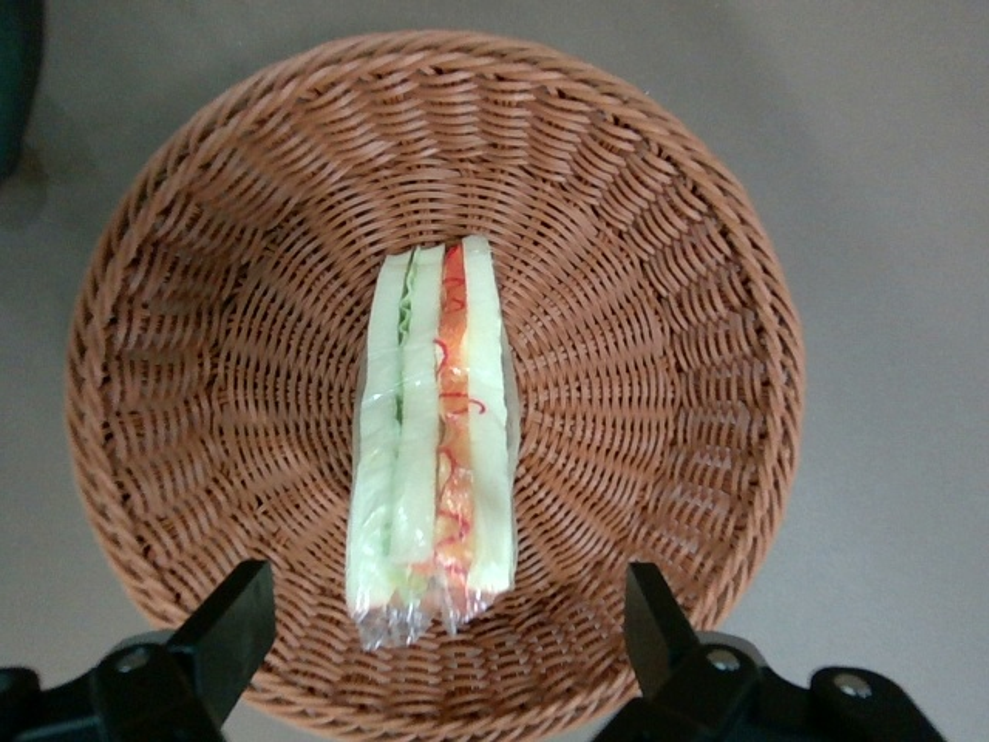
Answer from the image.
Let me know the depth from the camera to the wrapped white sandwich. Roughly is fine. Approximately 0.17 meters.
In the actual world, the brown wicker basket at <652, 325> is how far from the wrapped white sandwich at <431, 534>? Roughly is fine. Approximately 0.16 meters.
